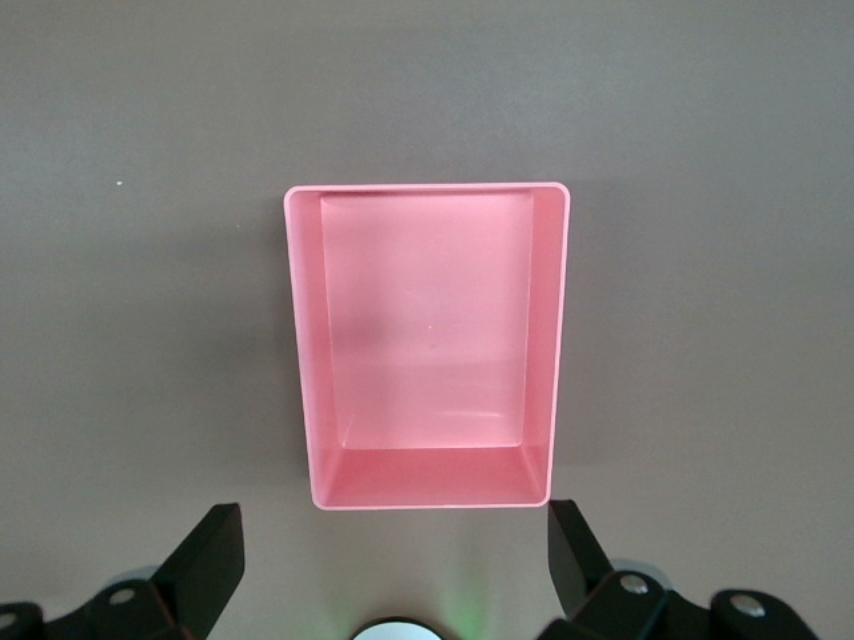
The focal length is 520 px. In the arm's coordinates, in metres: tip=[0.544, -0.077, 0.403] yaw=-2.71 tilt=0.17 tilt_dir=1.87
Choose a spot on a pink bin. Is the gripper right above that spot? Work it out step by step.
Pink bin: at (429, 286)
Spot straight below the gripper: (424, 270)
Offset right in the picture ≈ 0.005 m
Offset up in the picture ≈ -0.018 m
Picture right, in the arm's axes = (cos(yaw), sin(yaw)) = (cos(-2.71), sin(-2.71)) = (-0.908, -0.418)
Picture up, in the arm's axes = (-sin(yaw), cos(yaw)) = (0.418, -0.908)
Move = offset right × picture right + offset up × picture up = 0.005 × (-0.908, -0.418) + (-0.018) × (0.418, -0.908) = (-0.012, 0.014) m
Goal = tip + move = (0.544, -0.077) + (-0.012, 0.014) = (0.532, -0.063) m
Distance to move = √((-0.012)² + 0.014²) = 0.018 m
Lined up (within 0.02 m)? 0.018 < 0.02, so yes
